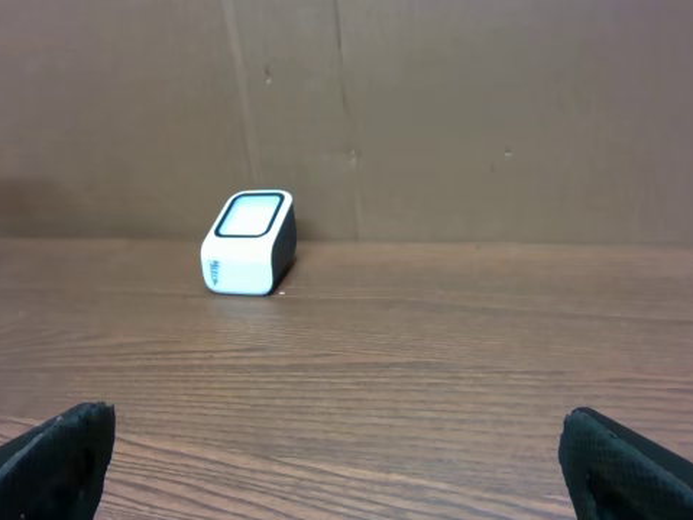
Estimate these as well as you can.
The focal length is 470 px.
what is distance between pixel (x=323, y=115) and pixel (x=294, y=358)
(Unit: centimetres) 32.1 centimetres.
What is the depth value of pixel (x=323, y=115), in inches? 23.3 inches.
